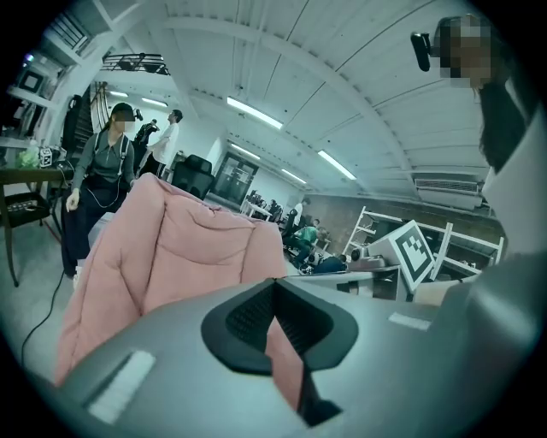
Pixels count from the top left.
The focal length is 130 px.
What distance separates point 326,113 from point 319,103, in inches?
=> Around 10.1 in, point to point.
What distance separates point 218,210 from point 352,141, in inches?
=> Around 121.7 in, point to point.
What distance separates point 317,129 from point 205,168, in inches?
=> Around 99.0 in, point to point.
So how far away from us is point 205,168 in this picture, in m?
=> Estimated at 1.508 m.
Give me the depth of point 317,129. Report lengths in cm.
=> Approximately 250.5 cm.
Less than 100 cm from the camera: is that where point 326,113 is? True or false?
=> False
